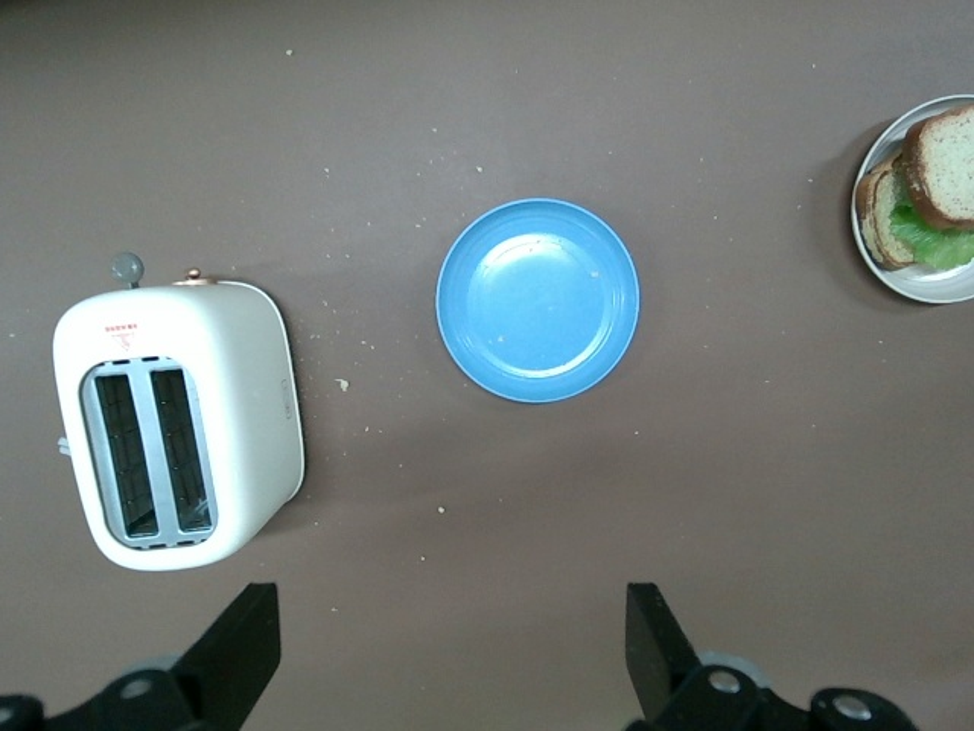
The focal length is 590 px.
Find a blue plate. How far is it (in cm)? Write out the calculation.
Position in the image: (539, 285)
Opposite edges: (537, 200), (537, 402)
Size in the image = 402 - 200 = 202 px
Real size ≈ 19.8 cm
Depth = focal length × real size / size in the image = 590 × 19.8 / 202 = 57.8 cm
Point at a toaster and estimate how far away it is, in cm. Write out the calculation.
Position in the image: (174, 373)
Opposite edges: (163, 287), (197, 565)
Size in the image = √((197 - 163)² + (565 - 287)²) = 280 px
Real size ≈ 21.6 cm
Depth = focal length × real size / size in the image = 590 × 21.6 / 280 = 45.5 cm
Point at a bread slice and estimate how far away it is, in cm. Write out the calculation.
Position in the image: (938, 145)
Opposite edges: (938, 116), (938, 229)
Size in the image = 229 - 116 = 113 px
Real size ≈ 9.7 cm
Depth = focal length × real size / size in the image = 590 × 9.7 / 113 = 50.6 cm
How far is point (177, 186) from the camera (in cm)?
57.0
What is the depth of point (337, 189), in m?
0.576
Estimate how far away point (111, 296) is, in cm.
43.4
